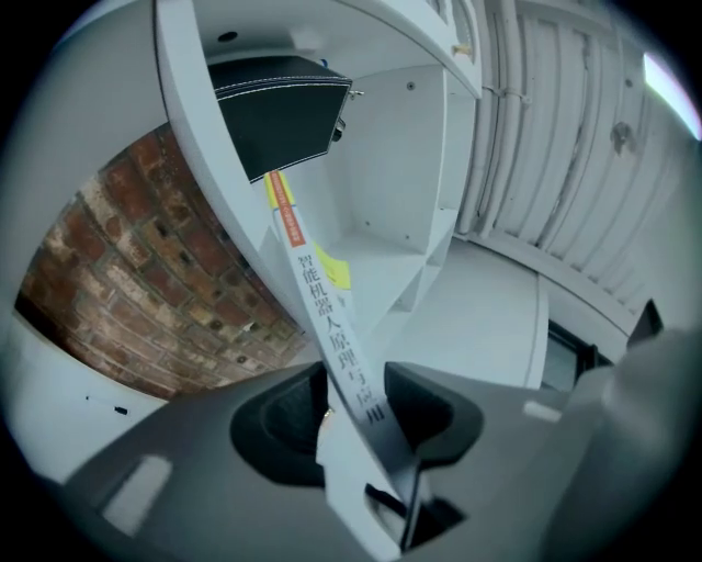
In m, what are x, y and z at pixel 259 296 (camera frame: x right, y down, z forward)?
(-0.271, 0.046, 0.427)

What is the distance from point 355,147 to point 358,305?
35.8 centimetres

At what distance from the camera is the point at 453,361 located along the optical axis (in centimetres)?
73.6

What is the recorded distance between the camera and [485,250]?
1260 mm

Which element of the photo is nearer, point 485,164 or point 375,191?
point 375,191

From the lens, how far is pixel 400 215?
379 millimetres

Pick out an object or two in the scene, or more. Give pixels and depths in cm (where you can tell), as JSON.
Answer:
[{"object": "brick wall", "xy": [132, 285]}, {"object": "white shelf", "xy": [387, 165], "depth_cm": 30.8}, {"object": "black box", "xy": [281, 110]}]

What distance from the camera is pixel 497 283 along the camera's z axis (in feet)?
3.362

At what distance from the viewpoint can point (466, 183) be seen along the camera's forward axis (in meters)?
0.952

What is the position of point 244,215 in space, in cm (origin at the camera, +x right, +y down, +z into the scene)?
(-6.0, -3.5, 7.6)

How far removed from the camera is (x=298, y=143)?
12.4cm

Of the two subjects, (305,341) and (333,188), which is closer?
(333,188)

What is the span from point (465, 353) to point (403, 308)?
50.6 centimetres

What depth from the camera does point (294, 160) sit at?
0.142 metres

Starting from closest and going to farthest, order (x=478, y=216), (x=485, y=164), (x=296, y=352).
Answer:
(x=296, y=352) → (x=485, y=164) → (x=478, y=216)

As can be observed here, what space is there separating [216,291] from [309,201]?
310 millimetres

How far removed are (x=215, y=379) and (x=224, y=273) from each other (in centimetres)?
37.5

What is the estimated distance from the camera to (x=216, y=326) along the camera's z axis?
354 mm
